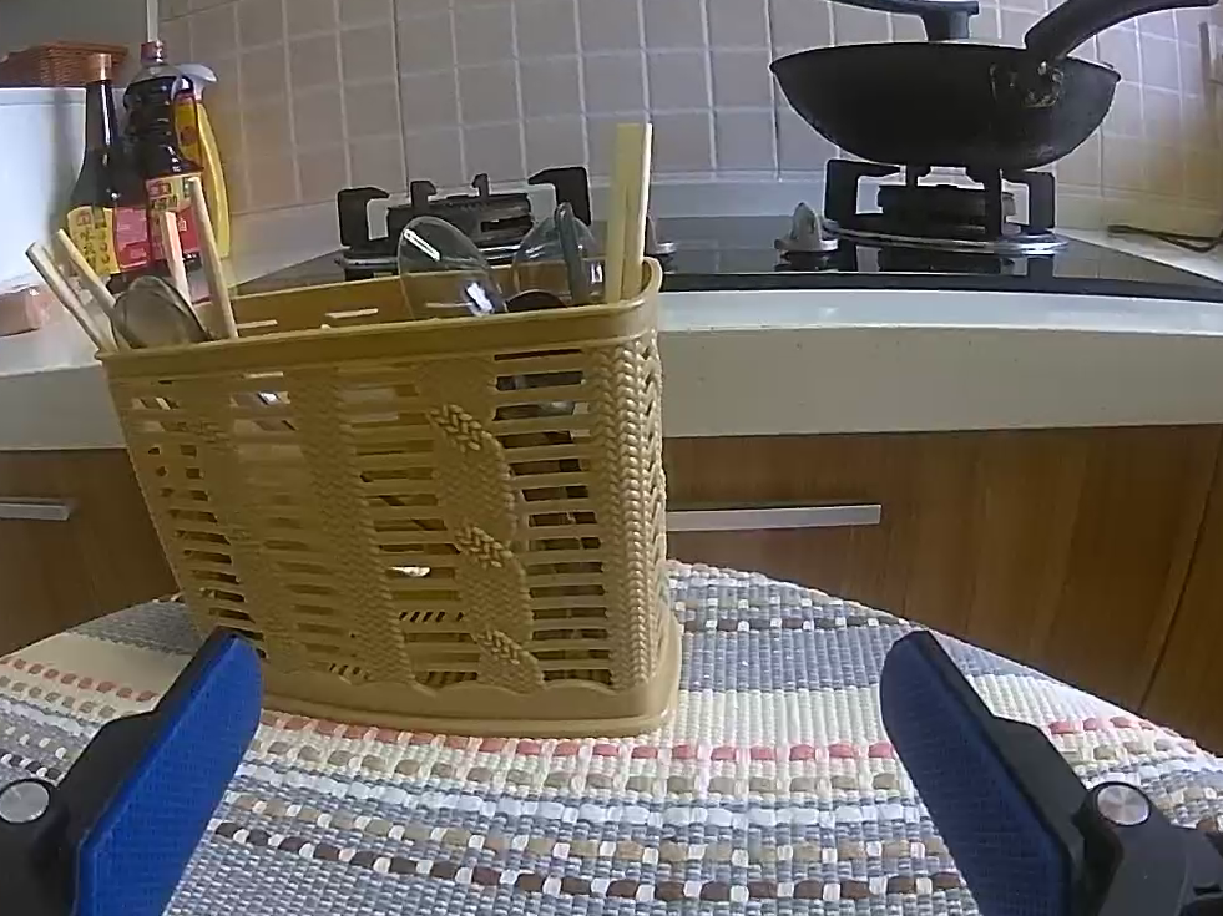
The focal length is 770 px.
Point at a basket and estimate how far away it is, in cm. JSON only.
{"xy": [424, 515], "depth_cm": 21.8}
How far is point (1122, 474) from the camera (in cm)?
33.7
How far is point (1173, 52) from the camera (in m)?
0.700
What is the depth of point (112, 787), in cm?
6.9
